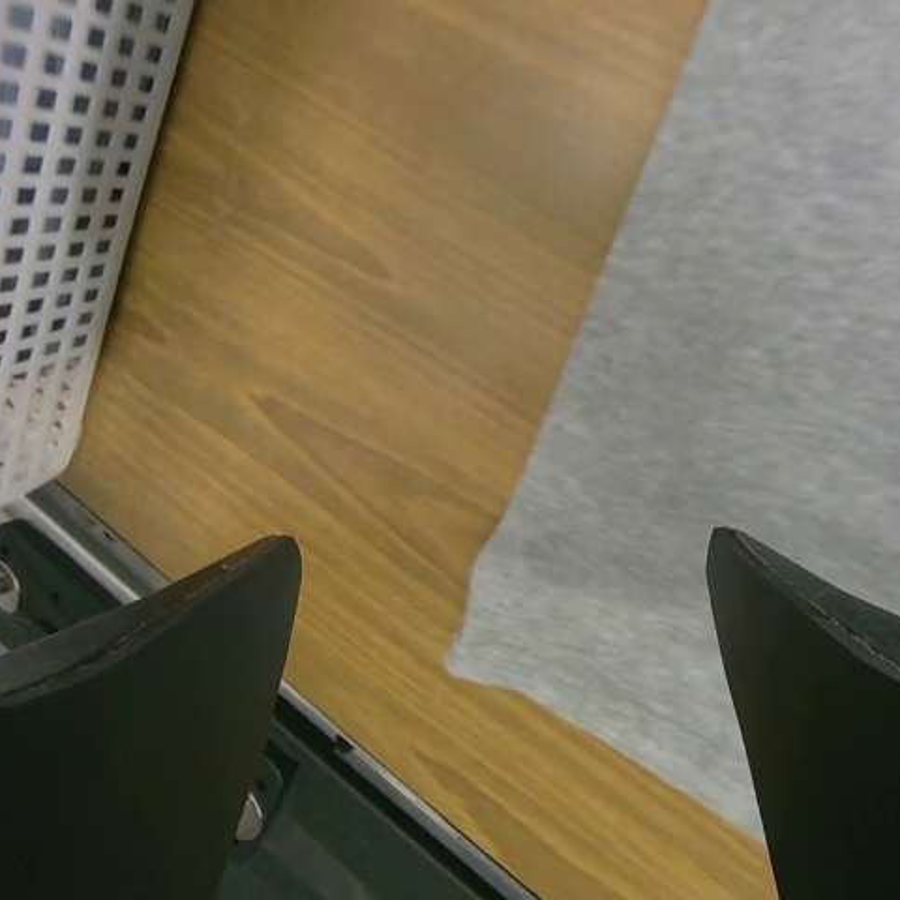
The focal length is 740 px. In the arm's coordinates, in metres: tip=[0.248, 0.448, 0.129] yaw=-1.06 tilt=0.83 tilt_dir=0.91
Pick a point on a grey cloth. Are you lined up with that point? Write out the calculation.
Grey cloth: pixel (850, 347)
Going straight down, the gripper lands at: (629, 479)
Error right in the picture ~ 0.064 m
Error up in the picture ~ 0.041 m
Picture right, in the arm's axes = (cos(yaw), sin(yaw)) = (cos(-1.06), sin(-1.06)) = (0.489, -0.872)
Picture up, in the arm's axes = (-sin(yaw), cos(yaw)) = (0.872, 0.489)
Move = error right * picture right + error up * picture up = 0.064 * (0.489, -0.872) + 0.041 * (0.872, 0.489) = (0.067, -0.036) m
Target = tip + move = (0.248, 0.448) + (0.067, -0.036) = (0.315, 0.412) m
Distance to move = sqrt(0.067**2 + (-0.036)**2) = 0.076 m
Lined up (within 0.02 m)? 0.076 >= 0.02, so no
